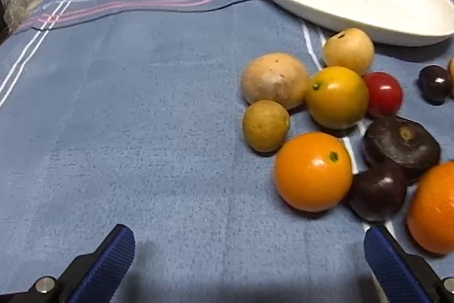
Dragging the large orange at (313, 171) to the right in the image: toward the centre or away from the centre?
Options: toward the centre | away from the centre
away from the centre
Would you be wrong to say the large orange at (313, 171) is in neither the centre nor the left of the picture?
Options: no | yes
no
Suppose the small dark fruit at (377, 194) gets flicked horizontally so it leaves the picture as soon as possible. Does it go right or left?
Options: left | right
right
